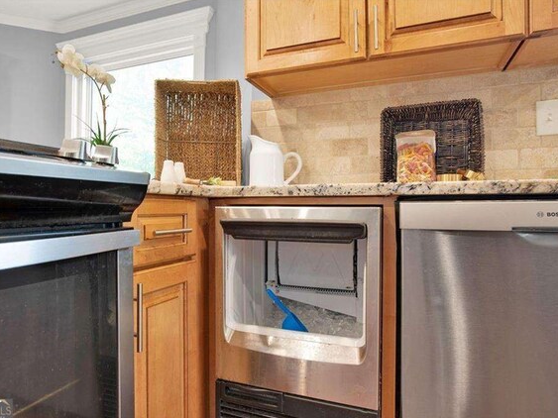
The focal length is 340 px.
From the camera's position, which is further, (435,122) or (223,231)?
(435,122)

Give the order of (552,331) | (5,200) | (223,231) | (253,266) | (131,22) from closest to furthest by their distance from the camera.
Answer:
(5,200), (552,331), (223,231), (253,266), (131,22)

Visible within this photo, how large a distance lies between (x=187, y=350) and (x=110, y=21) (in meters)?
2.43

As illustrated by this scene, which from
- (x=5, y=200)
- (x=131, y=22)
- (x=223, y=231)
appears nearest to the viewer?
(x=5, y=200)

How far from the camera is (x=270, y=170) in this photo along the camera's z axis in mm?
1523

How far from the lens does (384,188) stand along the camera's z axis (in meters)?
1.01

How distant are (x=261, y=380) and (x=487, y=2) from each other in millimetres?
1482

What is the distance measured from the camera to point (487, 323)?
901 mm

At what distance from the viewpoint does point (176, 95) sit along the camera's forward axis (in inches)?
67.9

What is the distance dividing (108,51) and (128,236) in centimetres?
227

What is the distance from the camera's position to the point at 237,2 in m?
1.88

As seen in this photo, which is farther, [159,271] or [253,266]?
[253,266]

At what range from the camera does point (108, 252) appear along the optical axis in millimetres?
702

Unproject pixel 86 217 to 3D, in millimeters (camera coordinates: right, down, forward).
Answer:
(-375, 17, 653)

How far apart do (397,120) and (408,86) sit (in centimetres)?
16

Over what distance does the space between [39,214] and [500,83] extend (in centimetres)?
170

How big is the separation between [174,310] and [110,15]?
92.7 inches

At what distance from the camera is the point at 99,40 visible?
2449 millimetres

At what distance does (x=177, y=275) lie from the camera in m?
1.05

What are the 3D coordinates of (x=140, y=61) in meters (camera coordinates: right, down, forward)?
(-0.98, -1.04, 2.38)

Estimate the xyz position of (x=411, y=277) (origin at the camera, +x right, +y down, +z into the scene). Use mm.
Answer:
(367, 191, 964)

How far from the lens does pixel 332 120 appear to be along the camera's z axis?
5.54ft

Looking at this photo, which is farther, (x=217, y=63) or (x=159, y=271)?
(x=217, y=63)
